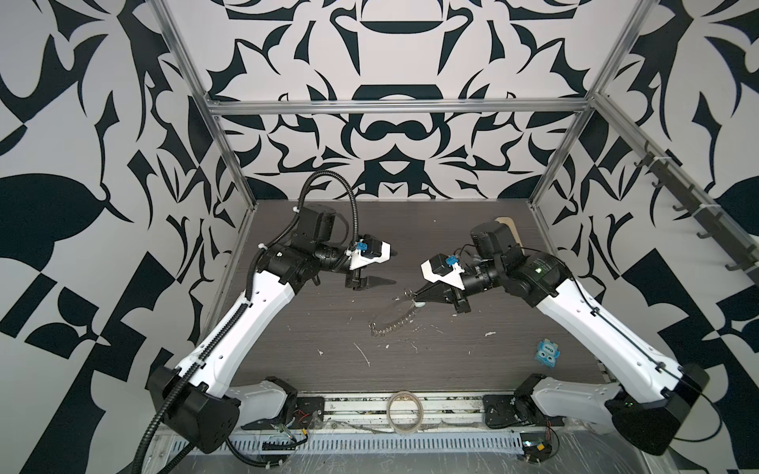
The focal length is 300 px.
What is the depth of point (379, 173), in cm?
116.6
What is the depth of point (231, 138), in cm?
104.5
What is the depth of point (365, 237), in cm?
61.8
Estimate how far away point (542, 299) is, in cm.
47.7
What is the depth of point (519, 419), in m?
0.732
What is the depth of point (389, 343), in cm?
87.2
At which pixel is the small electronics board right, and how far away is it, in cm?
(531, 442), 73.4 cm
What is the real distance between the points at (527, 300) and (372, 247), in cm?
27.9
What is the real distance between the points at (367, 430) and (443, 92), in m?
0.971
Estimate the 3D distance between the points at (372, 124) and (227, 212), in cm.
61.7
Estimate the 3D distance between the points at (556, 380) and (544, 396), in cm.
4.8
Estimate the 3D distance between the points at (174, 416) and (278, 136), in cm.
86.3
